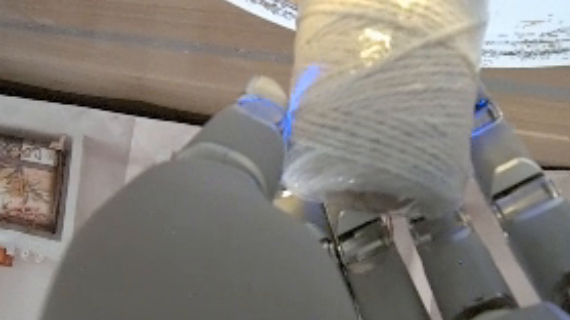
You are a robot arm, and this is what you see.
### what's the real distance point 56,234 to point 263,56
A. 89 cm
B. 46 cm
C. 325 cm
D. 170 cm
B. 46 cm

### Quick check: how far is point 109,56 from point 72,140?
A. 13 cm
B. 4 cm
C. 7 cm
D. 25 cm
D. 25 cm

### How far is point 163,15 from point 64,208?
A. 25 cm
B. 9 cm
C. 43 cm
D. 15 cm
C. 43 cm

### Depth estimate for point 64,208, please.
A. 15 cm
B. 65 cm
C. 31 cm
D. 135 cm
B. 65 cm

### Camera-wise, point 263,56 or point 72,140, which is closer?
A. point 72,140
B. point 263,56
B. point 263,56

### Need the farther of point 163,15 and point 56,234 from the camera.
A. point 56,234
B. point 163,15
A. point 56,234

